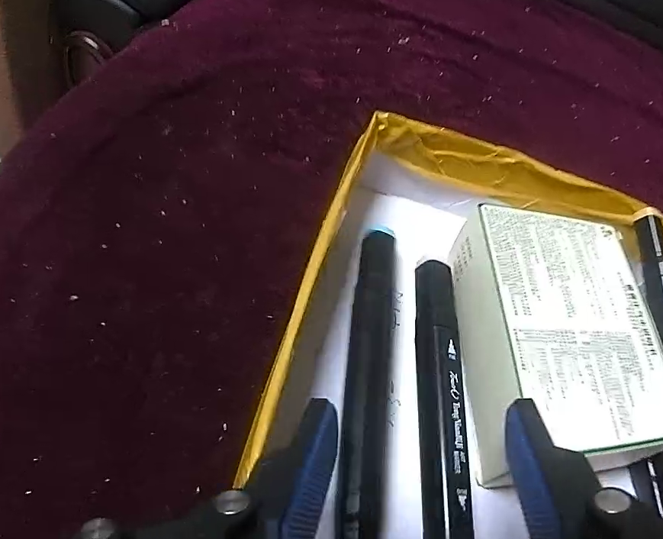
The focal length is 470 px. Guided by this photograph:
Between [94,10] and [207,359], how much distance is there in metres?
1.192

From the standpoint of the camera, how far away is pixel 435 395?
156 mm

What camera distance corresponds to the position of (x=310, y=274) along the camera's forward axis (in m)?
0.149

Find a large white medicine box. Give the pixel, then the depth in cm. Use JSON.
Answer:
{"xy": [570, 325], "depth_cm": 14.7}

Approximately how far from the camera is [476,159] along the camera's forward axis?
207 mm

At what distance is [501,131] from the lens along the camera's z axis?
0.292 meters

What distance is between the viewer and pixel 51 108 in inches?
9.46

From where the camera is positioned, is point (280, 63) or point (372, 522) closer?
point (372, 522)

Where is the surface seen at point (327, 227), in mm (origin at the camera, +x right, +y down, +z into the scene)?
(-1, -14, 160)

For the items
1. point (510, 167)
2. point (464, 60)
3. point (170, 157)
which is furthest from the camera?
point (464, 60)

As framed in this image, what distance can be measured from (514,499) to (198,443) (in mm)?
117

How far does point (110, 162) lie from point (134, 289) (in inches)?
3.20

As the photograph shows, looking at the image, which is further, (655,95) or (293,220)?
(655,95)

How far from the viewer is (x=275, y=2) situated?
13.75 inches

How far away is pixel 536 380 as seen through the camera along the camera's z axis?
0.436 ft

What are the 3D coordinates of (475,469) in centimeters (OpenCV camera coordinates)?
(5.0, 7.3, 15.3)

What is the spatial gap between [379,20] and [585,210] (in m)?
0.257

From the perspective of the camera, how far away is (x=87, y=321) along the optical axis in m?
0.172
